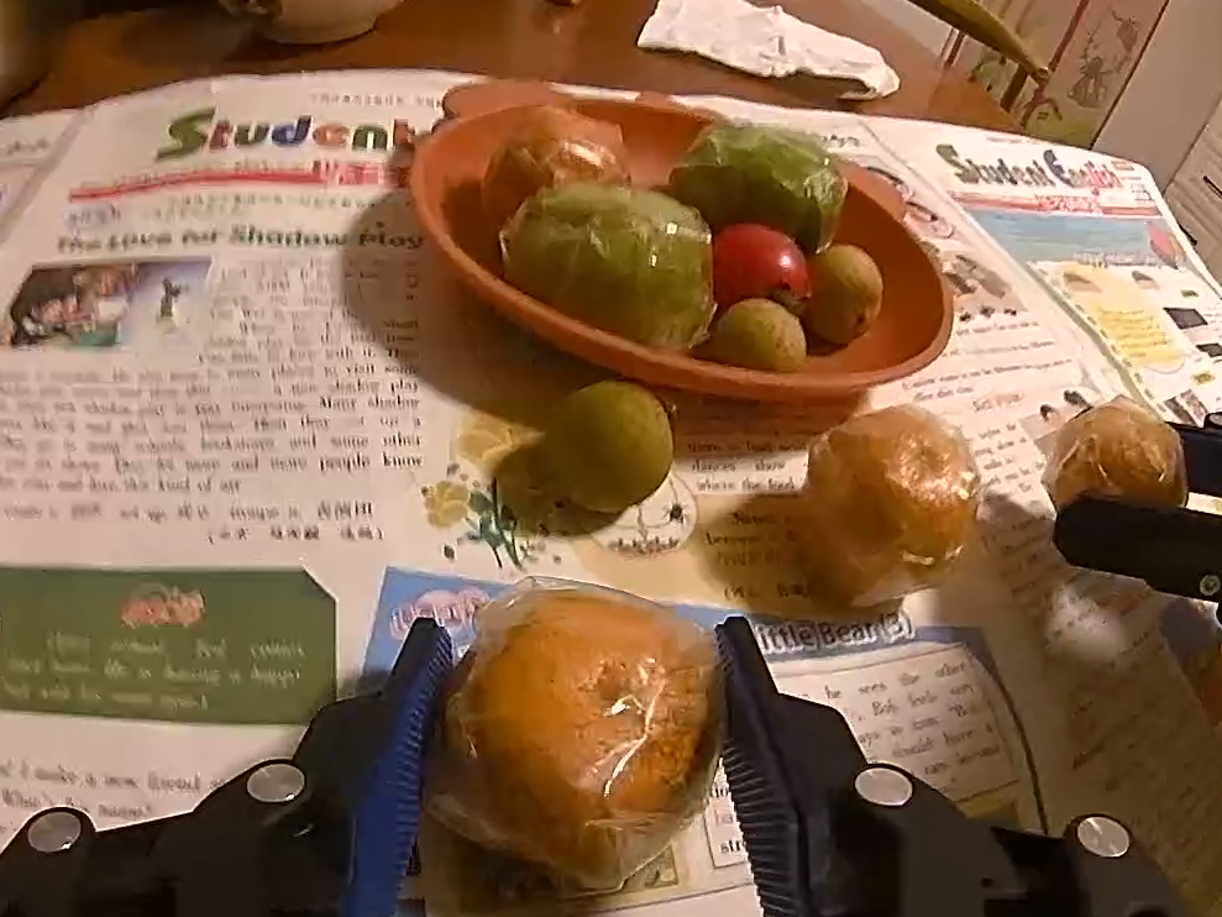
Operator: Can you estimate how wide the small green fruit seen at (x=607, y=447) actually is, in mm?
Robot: 27 mm
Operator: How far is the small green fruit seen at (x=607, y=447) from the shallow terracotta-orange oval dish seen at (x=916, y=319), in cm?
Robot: 11.6 cm
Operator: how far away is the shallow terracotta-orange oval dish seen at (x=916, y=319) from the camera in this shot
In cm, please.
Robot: 20.5 cm
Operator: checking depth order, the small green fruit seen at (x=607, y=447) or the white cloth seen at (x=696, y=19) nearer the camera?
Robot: the small green fruit
